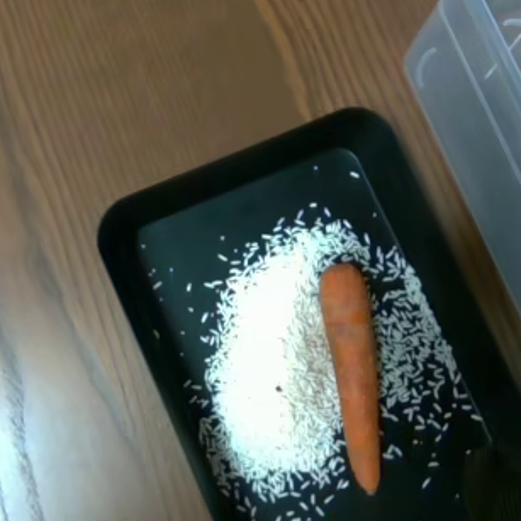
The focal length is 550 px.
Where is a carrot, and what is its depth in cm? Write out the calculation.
Location: (345, 297)
Edge pixels: (340, 265), (373, 492)
Apparent size = √((373 − 340)² + (492 − 265)²) = 229 px
Physical size ≈ 13.8 cm
Depth = focal length × physical size ÷ apparent size = 550 × 13.8 ÷ 229 = 33.1 cm
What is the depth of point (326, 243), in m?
0.354
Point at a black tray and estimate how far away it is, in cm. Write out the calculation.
Location: (206, 211)
Edge pixels: (181, 440), (480, 314)
Apparent size = √((480 − 181)² + (440 − 314)²) = 324 px
Physical size ≈ 20.1 cm
Depth = focal length × physical size ÷ apparent size = 550 × 20.1 ÷ 324 = 34.1 cm
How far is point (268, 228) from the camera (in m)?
0.354
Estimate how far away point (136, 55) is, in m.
0.368
